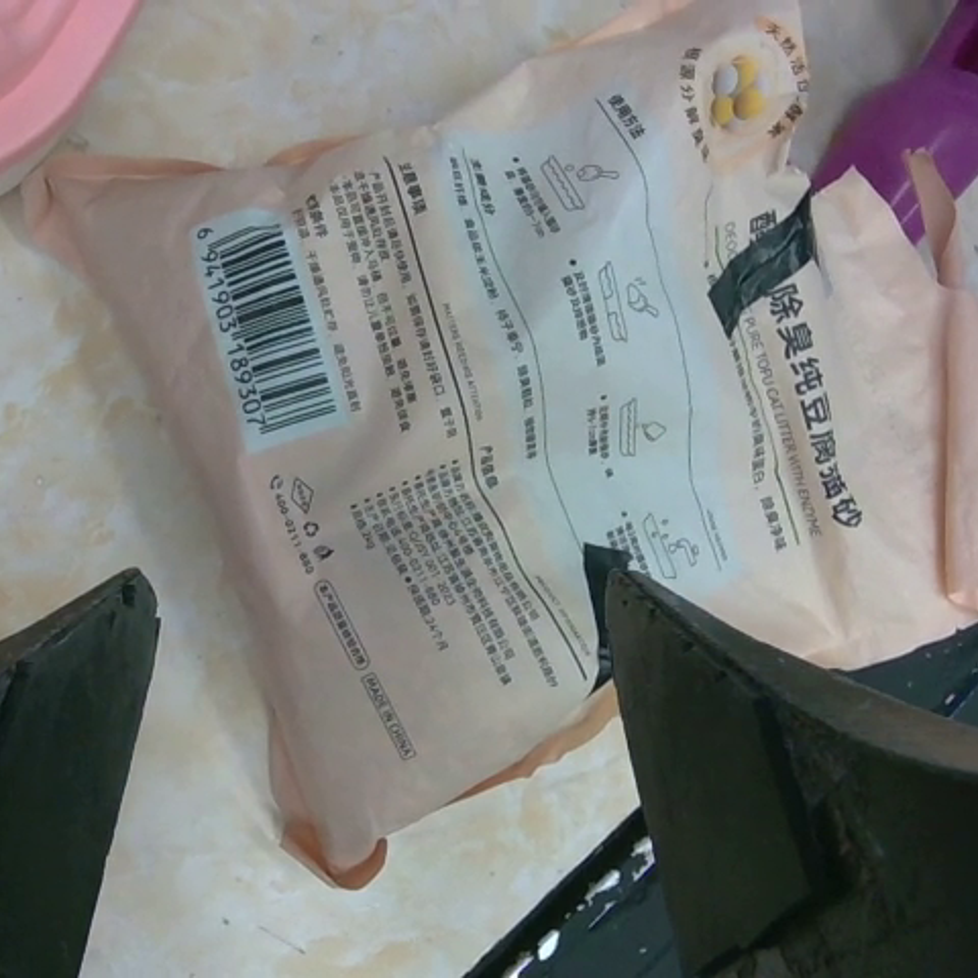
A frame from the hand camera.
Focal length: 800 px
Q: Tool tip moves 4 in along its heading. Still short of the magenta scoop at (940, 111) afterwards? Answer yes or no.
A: Yes
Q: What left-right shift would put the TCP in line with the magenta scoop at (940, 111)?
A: Right 23.4 cm
